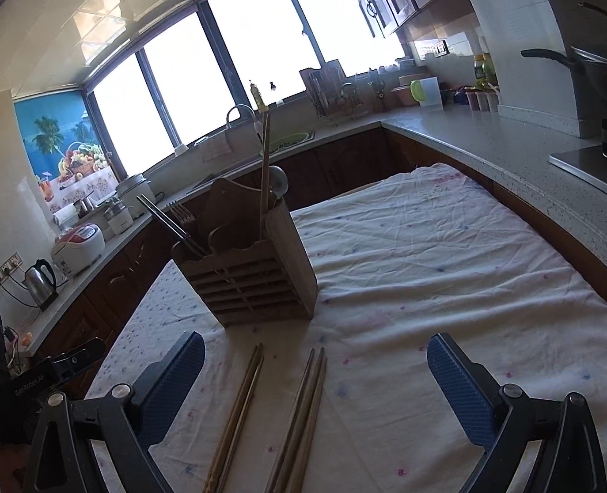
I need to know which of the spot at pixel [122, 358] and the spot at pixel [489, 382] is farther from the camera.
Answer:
spot at pixel [122, 358]
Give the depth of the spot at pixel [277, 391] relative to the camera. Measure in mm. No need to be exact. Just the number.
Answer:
249
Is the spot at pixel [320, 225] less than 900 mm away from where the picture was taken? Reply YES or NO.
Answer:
YES
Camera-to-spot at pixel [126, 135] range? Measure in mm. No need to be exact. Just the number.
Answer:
1952
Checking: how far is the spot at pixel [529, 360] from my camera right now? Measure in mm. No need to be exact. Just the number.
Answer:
158
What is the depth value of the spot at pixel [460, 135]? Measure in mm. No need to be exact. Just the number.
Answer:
570
